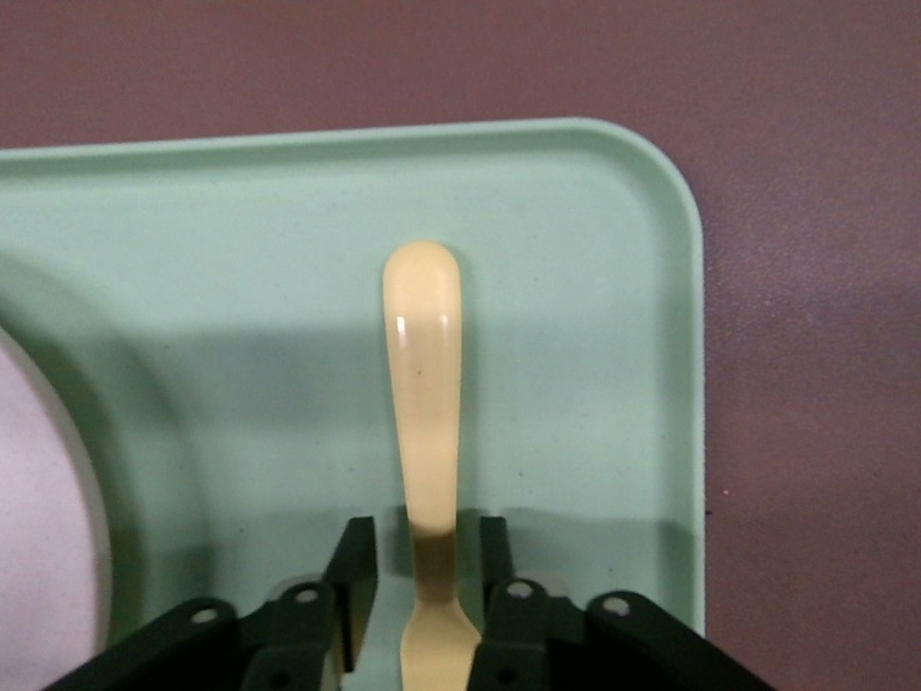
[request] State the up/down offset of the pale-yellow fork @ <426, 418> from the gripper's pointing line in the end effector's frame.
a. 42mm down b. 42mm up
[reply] b
